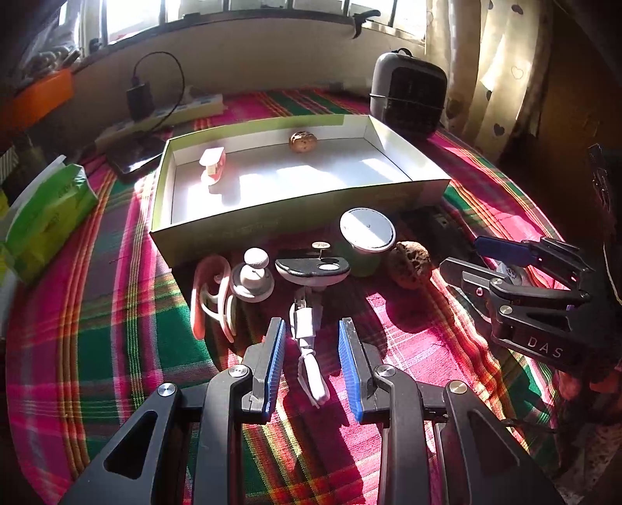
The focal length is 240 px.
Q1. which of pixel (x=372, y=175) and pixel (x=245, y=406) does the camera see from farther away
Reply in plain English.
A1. Comparing pixel (x=372, y=175) with pixel (x=245, y=406), the object at greater depth is pixel (x=372, y=175).

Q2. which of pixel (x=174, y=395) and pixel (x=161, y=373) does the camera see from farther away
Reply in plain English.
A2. Comparing pixel (x=174, y=395) with pixel (x=161, y=373), the object at greater depth is pixel (x=161, y=373).

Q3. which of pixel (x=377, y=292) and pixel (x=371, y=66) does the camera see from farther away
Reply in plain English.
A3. Comparing pixel (x=377, y=292) with pixel (x=371, y=66), the object at greater depth is pixel (x=371, y=66).

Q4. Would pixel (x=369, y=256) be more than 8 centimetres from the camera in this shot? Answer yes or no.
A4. yes

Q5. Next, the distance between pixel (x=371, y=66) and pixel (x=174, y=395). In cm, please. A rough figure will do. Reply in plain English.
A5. The vector from pixel (x=371, y=66) to pixel (x=174, y=395) has a length of 72 centimetres.

